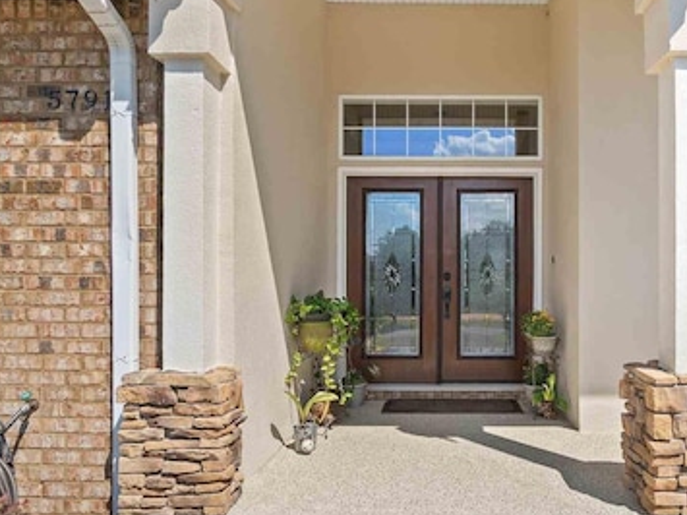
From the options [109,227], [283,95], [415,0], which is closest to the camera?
[109,227]

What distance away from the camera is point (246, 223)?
376 centimetres

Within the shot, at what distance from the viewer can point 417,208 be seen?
6.10 metres

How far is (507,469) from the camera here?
355 cm

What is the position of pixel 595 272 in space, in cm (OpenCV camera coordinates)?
(181, 10, 440)

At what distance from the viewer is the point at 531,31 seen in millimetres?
5871

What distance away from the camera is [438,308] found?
6.03m

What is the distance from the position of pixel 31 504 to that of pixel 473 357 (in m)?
3.71

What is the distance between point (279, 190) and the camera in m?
4.48

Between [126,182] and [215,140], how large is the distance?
0.59 metres

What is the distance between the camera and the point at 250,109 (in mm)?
3865

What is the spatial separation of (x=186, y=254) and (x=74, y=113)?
1.19 metres

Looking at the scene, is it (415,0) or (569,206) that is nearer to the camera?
(569,206)

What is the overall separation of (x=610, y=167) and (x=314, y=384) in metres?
2.85

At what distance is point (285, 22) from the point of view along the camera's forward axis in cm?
462

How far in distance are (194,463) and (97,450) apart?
3.02 ft

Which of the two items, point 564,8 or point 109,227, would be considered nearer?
point 109,227

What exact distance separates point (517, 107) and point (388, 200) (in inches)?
59.1

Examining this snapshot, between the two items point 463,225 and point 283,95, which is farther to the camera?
point 463,225

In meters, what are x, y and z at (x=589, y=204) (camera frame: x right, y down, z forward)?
(1.77, -0.39, 4.42)

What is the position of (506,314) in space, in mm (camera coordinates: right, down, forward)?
(1559, 545, 5938)

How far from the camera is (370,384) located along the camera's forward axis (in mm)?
6042

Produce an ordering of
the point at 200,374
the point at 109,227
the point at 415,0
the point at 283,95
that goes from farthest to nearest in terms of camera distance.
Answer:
the point at 415,0 > the point at 283,95 > the point at 109,227 > the point at 200,374
